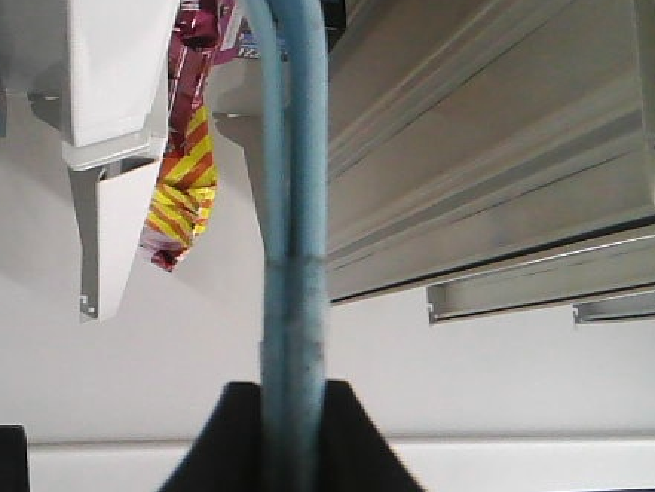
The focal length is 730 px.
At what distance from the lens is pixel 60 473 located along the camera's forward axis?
122.2 cm

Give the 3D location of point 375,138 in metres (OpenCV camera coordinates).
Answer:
(0.054, -0.123, 0.835)

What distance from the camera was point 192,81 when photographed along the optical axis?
46.7 centimetres

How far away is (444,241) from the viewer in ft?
2.19

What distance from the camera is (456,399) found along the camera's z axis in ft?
4.70

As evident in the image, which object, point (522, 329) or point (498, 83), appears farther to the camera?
point (522, 329)

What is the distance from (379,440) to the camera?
3.85 inches

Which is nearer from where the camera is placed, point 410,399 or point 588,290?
point 588,290

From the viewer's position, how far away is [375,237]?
32.37 inches

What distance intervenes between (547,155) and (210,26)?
24.3 centimetres

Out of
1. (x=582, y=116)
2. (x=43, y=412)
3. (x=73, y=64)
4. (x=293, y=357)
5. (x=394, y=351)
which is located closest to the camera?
(x=293, y=357)

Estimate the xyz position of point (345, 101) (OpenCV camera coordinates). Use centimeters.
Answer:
(2.2, -18.1, 90.9)

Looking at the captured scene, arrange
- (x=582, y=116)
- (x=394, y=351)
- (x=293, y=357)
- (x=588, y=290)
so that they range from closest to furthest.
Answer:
(x=293, y=357), (x=582, y=116), (x=588, y=290), (x=394, y=351)

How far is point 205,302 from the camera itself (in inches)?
52.64

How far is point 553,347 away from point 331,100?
0.81 metres

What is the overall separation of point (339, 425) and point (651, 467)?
1677 millimetres

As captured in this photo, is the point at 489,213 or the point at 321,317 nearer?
the point at 321,317

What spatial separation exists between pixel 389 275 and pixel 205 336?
636 mm

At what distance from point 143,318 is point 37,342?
18.3cm

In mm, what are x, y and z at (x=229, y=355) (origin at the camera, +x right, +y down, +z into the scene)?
(-182, 204, 1339)

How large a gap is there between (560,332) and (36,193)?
1.06 meters

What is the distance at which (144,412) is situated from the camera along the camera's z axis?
1.28 m

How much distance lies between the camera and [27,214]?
49.83 inches
